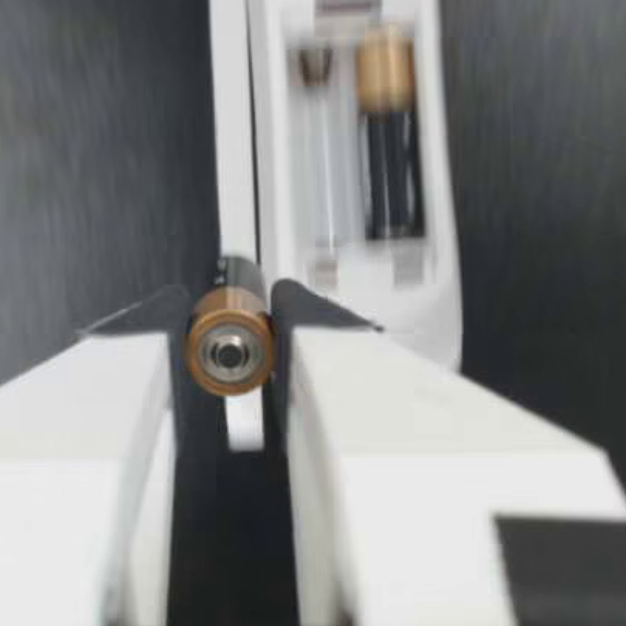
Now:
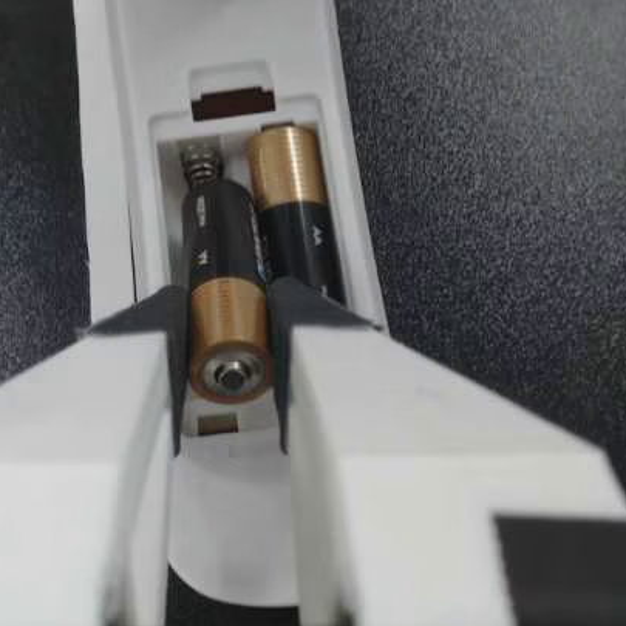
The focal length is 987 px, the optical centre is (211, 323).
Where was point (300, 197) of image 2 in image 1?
[394, 101]
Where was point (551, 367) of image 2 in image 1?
[571, 242]
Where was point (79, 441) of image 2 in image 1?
on the gripper
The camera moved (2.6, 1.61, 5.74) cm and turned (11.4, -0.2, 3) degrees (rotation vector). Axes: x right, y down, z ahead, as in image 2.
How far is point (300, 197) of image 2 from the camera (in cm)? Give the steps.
Match in image 1: (394, 101)
Lens distortion: small
Corrected for the turn = (394, 101) rotated by (-11.4, 0.2, -3) degrees = (386, 292)
Shift in y = 292 - 197 = 95 px
Pixels from centre = 292 - 323 = -31 px
Depth = (focal length * move down - pixels from centre * move ahead) / shift = (987 * 1.61 - (-31) * 5.74) / 95 = (1589.07 - (-177.94)) / 95 = 1767.01 / 95 = 18.6 cm
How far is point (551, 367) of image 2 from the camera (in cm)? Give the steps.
Match in image 1: (571, 242)
Lens distortion: small
Corrected for the turn = (571, 242) rotated by (-11.4, 0.2, -3) degrees = (576, 420)
Shift in y = 420 - 367 = 53 px
Pixels from centre = 420 - 323 = 97 px
Depth = (focal length * move down - pixels from centre * move ahead) / shift = (987 * 1.61 - 97 * 5.74) / 53 = (1589.07 - 556.78) / 53 = 1032.29 / 53 = 19.5 cm
